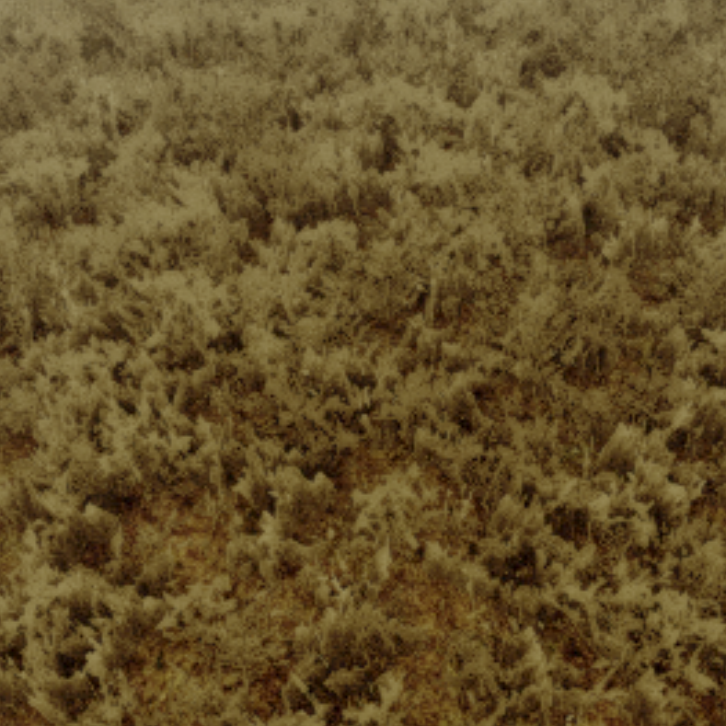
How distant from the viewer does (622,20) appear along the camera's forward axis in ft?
21.6

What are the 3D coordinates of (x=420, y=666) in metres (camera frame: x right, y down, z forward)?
(0.26, 1.42, 4.15)

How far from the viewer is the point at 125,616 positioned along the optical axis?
4.12 m

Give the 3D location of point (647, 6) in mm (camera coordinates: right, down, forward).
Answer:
(2391, -3007, 7512)

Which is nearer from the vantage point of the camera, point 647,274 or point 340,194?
point 647,274

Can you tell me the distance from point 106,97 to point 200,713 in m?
4.92

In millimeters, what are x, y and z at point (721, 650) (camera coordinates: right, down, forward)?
(1436, 1154, 3599)

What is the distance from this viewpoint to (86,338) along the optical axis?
5.51 metres

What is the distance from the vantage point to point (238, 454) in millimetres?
4776

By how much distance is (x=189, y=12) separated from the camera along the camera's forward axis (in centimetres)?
720

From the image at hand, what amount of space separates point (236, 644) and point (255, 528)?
0.73 metres

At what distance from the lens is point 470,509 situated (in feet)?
15.4

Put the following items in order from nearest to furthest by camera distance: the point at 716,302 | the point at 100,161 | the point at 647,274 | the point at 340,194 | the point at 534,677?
the point at 534,677
the point at 716,302
the point at 647,274
the point at 340,194
the point at 100,161

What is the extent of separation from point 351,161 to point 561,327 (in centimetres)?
195

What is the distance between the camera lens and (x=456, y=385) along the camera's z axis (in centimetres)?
478

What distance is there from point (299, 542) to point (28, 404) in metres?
1.72

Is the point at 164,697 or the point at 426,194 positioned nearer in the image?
the point at 164,697

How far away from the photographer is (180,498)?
4815 millimetres

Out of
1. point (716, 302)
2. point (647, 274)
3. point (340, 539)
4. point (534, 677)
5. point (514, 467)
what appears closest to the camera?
point (534, 677)

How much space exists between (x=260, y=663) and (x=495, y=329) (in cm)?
231

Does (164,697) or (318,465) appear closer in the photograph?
(164,697)

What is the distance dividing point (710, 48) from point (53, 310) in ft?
16.7

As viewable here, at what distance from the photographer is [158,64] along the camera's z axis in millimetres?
7350
